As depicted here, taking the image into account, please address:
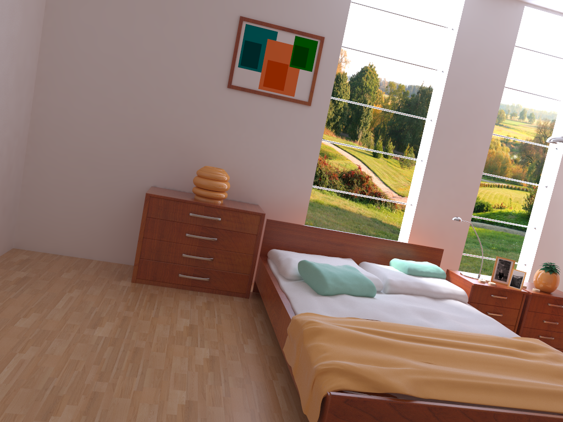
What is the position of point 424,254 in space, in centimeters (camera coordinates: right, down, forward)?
(112, 34, 380)

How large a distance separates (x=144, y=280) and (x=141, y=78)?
143 cm

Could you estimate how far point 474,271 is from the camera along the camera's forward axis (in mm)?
6133

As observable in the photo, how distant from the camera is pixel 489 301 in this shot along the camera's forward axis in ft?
11.3

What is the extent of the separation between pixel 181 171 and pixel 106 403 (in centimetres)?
205

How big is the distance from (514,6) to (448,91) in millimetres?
847

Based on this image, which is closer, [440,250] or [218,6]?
[218,6]

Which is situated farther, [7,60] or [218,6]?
[218,6]

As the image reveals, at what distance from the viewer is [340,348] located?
201 cm

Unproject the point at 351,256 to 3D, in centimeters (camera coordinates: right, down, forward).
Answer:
(53, 35, 370)

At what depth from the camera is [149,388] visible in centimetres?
203

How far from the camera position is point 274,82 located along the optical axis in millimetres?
3645

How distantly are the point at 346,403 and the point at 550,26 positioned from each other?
18.9 ft

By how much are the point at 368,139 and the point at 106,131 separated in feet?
11.2

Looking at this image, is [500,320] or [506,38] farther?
[506,38]

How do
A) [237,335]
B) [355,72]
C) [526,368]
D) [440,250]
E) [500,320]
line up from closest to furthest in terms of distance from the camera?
[526,368] → [237,335] → [500,320] → [440,250] → [355,72]

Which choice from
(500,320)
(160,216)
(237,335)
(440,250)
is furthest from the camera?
(440,250)

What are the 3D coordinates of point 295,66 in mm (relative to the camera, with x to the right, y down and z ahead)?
(105, -1085, 3652)

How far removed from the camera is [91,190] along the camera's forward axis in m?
3.55

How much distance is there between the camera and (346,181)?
19.8 feet

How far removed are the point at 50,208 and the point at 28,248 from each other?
0.34 metres

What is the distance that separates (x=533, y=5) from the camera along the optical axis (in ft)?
12.8

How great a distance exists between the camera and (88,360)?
2154 millimetres
